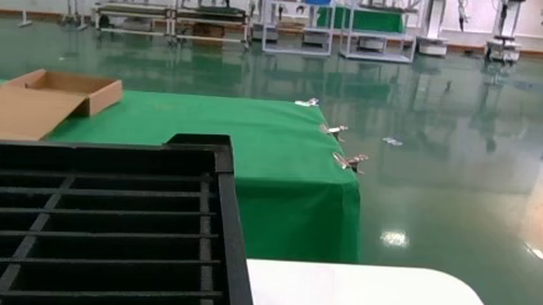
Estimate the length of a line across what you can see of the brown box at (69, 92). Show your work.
Physical size ≈ 28.6 cm
Edges: (5, 84), (120, 99)
Apparent size = √((120 − 5)² + (99 − 84)²) = 116 px
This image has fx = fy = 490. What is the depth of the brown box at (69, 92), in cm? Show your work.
Distance = focal length × physical size / apparent size = 490 × 28.6 / 116 = 120.8 cm
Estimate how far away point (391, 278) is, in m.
0.565
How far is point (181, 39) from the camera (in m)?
6.370
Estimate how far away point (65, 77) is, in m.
1.364
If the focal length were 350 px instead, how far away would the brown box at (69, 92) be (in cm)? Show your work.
Distance = focal length × physical size / apparent size = 350 × 28.6 / 116 = 86.3 cm
